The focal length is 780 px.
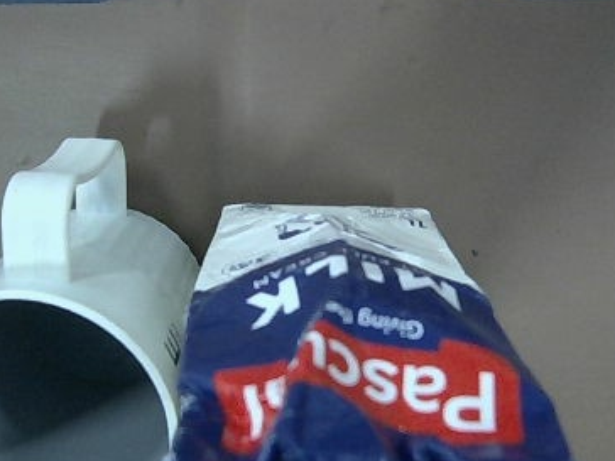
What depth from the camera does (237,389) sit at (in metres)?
0.134

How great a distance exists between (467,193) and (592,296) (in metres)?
0.066

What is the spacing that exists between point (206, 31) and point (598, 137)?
0.145 m

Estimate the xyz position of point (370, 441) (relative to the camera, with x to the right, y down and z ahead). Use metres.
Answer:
(0.010, 0.033, 0.120)

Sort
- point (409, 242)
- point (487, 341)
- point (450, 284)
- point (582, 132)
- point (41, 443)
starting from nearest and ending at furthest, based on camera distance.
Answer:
1. point (487, 341)
2. point (450, 284)
3. point (409, 242)
4. point (41, 443)
5. point (582, 132)

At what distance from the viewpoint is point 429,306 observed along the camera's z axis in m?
0.154

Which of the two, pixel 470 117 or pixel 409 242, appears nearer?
pixel 409 242

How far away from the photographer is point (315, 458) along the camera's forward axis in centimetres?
11.6

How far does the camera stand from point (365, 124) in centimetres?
28.2

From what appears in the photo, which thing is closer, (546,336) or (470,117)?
(470,117)

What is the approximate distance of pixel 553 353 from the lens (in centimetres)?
31.1

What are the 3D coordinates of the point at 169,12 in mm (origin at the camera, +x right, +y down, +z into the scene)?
(-47, -75, 269)

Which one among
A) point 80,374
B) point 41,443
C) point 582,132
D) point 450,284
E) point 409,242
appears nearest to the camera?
point 450,284

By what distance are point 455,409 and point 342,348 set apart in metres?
0.022

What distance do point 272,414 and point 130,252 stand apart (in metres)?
0.137

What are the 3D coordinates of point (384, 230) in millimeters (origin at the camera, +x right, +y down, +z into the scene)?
(22, 0, 223)

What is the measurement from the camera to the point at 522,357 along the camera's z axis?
0.312m

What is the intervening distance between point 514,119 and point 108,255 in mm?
149

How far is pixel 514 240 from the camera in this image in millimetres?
296

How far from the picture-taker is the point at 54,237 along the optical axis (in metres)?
0.209

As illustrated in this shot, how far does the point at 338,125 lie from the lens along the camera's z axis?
0.925 feet

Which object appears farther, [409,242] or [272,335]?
[409,242]

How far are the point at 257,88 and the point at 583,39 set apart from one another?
115 mm
